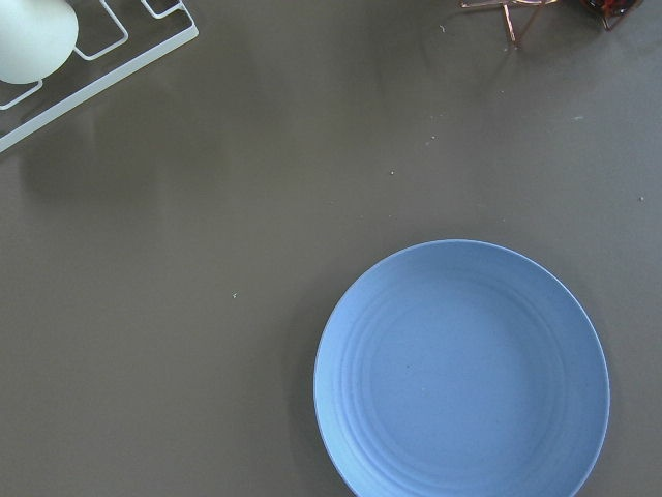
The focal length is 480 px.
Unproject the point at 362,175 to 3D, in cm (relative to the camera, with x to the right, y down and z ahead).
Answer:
(2.7, -6.7, 42.5)

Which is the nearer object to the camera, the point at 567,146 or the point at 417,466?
the point at 417,466

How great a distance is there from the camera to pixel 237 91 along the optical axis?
43.8 centimetres

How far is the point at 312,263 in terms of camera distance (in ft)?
1.35

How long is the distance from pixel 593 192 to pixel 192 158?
35.4 cm

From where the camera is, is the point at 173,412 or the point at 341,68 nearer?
the point at 173,412

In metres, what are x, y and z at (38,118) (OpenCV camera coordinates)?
(-0.260, -0.118, 0.425)

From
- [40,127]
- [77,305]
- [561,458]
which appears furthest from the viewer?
[40,127]

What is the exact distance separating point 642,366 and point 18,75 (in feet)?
1.75

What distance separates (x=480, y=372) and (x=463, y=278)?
0.08m

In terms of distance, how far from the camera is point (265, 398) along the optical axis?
15.49 inches

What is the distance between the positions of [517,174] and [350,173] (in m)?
0.15

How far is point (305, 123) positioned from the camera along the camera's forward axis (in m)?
0.43

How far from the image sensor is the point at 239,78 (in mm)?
441

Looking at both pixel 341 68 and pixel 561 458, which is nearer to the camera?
pixel 561 458

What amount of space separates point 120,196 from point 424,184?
0.27 m

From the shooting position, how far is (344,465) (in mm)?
366

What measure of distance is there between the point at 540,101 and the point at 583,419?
0.898 feet

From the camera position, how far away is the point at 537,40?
0.45 metres

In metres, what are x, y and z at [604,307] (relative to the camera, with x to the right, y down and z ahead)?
(0.231, 0.047, 0.406)

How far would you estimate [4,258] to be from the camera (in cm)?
41.3

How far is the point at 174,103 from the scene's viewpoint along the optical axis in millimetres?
437

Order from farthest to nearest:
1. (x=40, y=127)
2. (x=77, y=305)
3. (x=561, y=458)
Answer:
(x=40, y=127) → (x=77, y=305) → (x=561, y=458)
